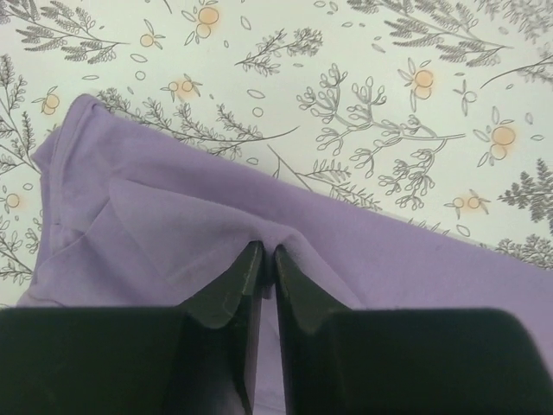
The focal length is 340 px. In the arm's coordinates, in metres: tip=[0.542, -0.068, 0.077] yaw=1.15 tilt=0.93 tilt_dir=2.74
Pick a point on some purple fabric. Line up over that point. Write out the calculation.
Purple fabric: at (150, 215)
Where the gripper would land: (268, 249)
Offset right in the image: about -0.067 m
Offset up in the image: about 0.017 m
Image right, in the arm's axes = (cos(yaw), sin(yaw)) = (cos(1.15), sin(1.15)) = (0.408, 0.913)
Image up, in the arm's axes = (-sin(yaw), cos(yaw)) = (-0.913, 0.408)
Move = offset right * image right + offset up * image up = -0.067 * (0.408, 0.913) + 0.017 * (-0.913, 0.408) = (-0.043, -0.054) m
Goal = tip + move = (0.542, -0.068) + (-0.043, -0.054) = (0.499, -0.122) m
Length of the move = sqrt((-0.043)^2 + (-0.054)^2) = 0.069 m
Lined up already (within 0.02 m)? 0.069 >= 0.02, so no
